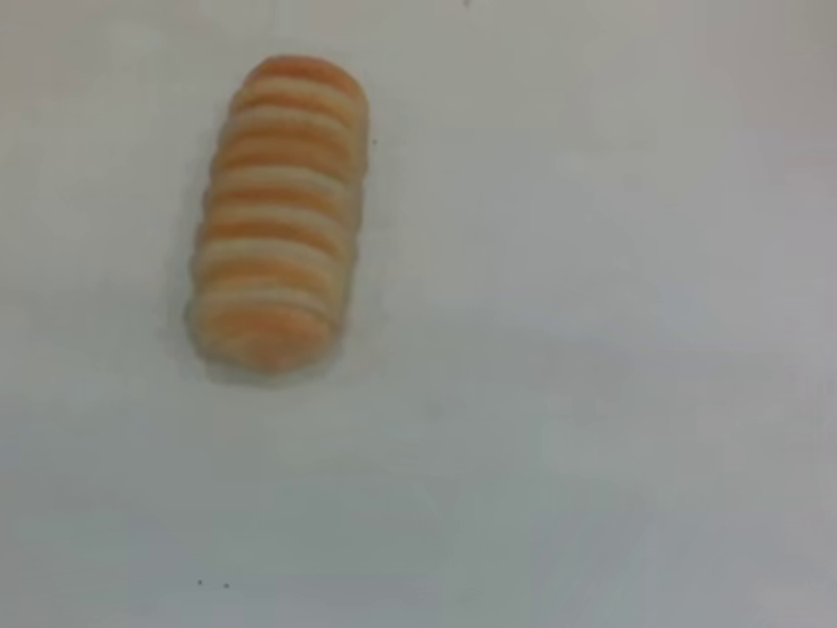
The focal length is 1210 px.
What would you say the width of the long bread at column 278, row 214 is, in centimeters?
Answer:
Approximately 6.3 centimeters.
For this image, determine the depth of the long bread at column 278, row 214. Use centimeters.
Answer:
47.0 centimeters from the camera.
